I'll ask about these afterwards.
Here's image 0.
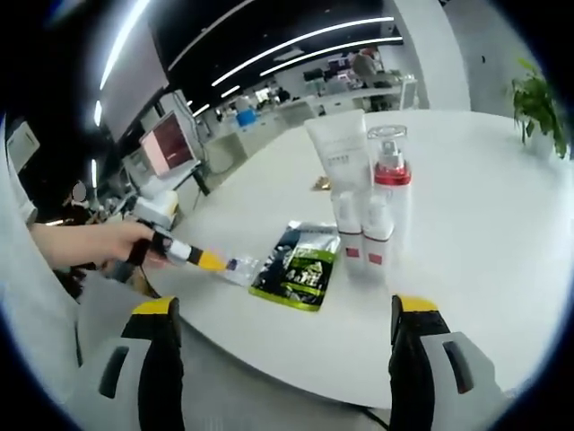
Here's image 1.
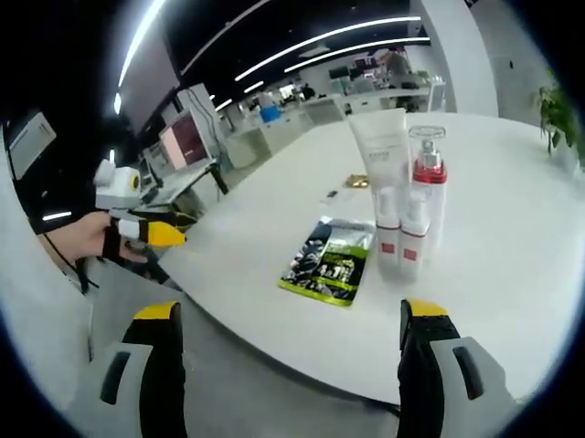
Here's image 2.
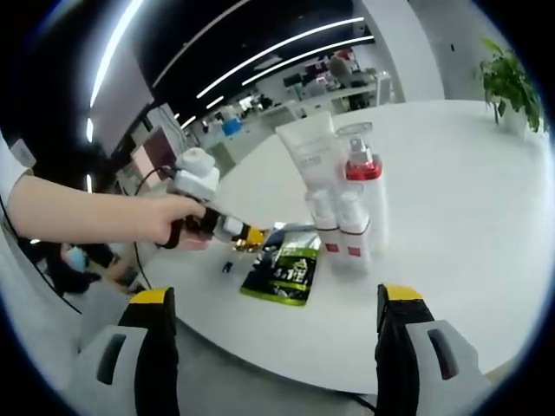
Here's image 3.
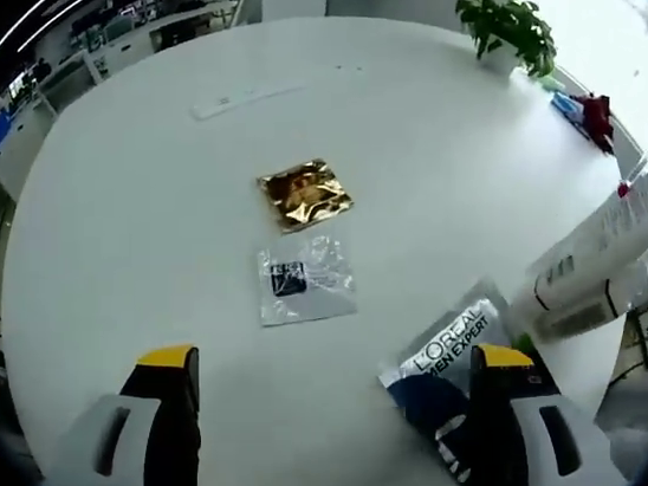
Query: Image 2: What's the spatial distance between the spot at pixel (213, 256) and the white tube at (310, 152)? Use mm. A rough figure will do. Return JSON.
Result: {"value_mm": 310}
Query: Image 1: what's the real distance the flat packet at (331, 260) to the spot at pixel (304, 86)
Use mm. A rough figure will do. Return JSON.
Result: {"value_mm": 4911}
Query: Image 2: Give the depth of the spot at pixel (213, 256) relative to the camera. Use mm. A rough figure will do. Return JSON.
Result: {"value_mm": 382}
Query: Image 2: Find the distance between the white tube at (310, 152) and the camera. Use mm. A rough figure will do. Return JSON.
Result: {"value_mm": 185}
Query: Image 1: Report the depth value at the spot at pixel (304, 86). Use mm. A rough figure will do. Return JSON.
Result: {"value_mm": 3889}
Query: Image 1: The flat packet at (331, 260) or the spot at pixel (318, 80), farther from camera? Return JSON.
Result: {"value": "spot at pixel (318, 80)"}
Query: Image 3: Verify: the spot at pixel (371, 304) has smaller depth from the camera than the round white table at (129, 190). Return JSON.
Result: {"value": true}
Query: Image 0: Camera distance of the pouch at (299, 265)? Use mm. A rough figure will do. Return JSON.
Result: {"value_mm": 275}
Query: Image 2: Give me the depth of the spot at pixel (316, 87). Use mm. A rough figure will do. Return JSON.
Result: {"value_mm": 3501}
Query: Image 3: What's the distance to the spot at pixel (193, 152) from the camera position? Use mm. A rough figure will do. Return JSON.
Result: {"value_mm": 227}
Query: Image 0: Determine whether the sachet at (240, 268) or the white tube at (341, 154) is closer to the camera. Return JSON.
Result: {"value": "white tube"}
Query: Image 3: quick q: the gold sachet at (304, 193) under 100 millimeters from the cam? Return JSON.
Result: {"value": false}
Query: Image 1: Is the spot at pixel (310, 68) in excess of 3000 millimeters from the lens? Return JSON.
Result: {"value": true}
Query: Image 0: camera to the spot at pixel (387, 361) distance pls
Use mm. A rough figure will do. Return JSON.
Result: {"value_mm": 127}
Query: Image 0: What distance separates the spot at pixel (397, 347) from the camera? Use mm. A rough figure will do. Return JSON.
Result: {"value_mm": 61}
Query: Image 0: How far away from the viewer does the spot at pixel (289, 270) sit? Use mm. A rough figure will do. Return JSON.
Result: {"value_mm": 274}
